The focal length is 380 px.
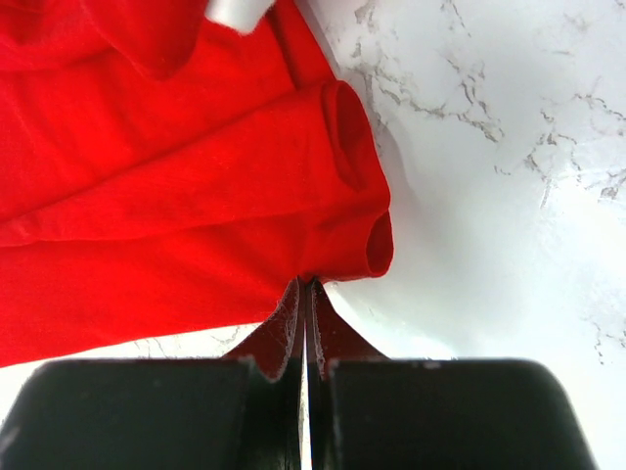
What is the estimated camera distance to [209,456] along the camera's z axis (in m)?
0.029

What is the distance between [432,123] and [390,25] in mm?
37

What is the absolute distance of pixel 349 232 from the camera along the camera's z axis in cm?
14.4

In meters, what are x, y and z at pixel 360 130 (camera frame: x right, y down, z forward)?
(0.018, -0.039, 0.141)

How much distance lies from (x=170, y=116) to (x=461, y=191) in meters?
0.130

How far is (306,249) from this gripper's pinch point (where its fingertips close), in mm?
18

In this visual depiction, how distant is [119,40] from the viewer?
8.4 cm

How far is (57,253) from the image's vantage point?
0.215m

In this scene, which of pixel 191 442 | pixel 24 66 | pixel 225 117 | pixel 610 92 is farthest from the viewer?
pixel 24 66

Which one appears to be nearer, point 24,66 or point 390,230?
point 390,230

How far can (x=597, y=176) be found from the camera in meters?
0.115

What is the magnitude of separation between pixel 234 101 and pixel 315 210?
5.8cm

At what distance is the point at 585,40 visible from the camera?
0.110 m

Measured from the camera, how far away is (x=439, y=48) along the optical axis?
12.7 cm

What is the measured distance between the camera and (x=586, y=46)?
0.111 m

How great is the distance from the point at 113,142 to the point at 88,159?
20 mm

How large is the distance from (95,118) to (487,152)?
0.178m

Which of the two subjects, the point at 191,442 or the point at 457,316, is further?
the point at 457,316

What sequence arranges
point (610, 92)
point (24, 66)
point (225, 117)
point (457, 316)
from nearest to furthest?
point (610, 92), point (457, 316), point (225, 117), point (24, 66)

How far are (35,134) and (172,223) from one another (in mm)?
97

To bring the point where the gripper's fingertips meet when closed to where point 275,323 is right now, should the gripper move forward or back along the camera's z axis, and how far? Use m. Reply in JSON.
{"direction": "back", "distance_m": 0.050}

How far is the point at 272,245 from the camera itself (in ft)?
0.552

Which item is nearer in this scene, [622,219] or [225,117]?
[622,219]

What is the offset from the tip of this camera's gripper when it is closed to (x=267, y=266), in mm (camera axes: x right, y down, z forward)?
(-17, -7, 21)

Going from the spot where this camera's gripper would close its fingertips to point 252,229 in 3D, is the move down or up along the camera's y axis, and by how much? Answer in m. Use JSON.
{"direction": "up", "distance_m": 0.024}

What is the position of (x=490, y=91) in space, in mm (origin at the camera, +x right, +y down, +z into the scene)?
(58, -47, 123)

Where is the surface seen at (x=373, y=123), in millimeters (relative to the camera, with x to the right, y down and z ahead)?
(23, -42, 142)
